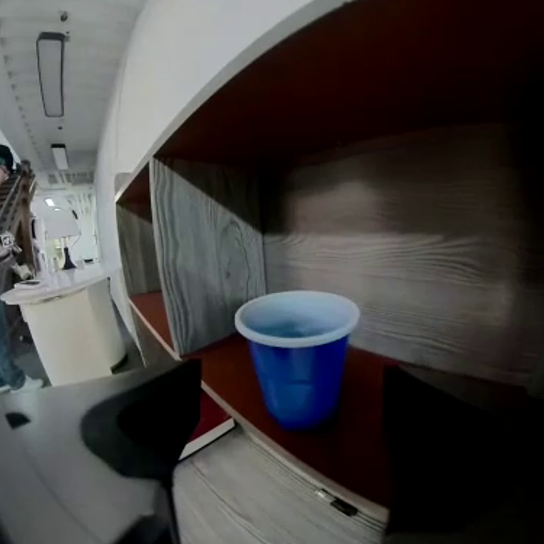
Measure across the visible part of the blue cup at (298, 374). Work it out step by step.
Physical size ≈ 9.5 cm
Opposite edges: (298, 290), (298, 428)
Apparent size = 428 - 290 = 138 px
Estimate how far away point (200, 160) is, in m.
0.207
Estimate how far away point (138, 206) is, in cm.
40.7
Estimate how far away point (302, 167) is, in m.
0.230
